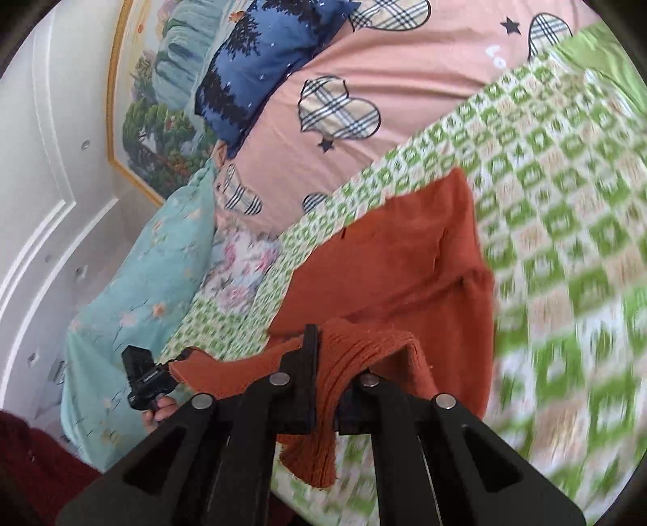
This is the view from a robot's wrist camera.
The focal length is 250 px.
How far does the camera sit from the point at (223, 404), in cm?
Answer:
7.1 centimeters
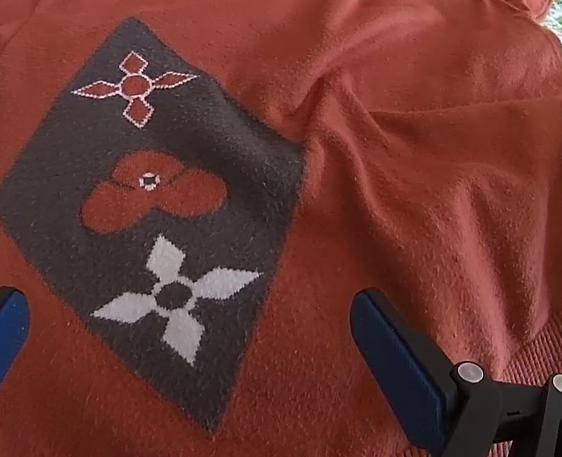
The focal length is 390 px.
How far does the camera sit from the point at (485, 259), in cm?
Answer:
18.5 centimeters
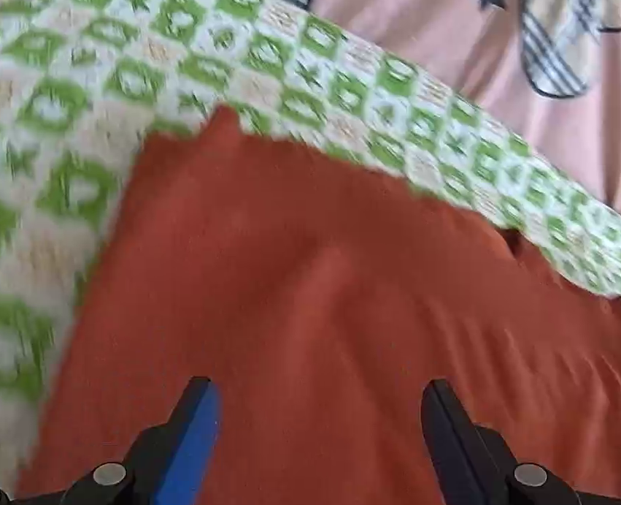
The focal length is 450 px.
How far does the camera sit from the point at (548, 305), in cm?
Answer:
36.2 centimeters
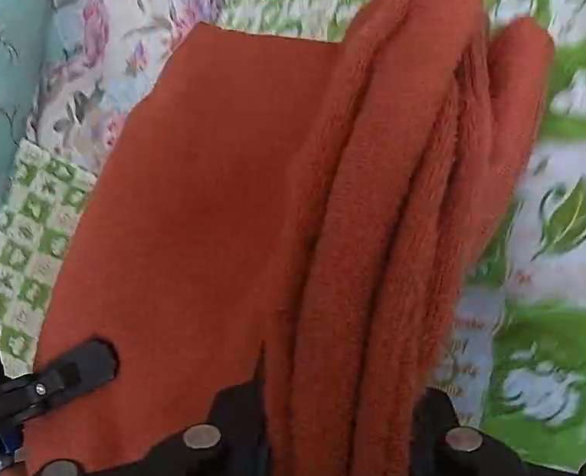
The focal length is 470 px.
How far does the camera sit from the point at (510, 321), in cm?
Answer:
12.7 centimeters
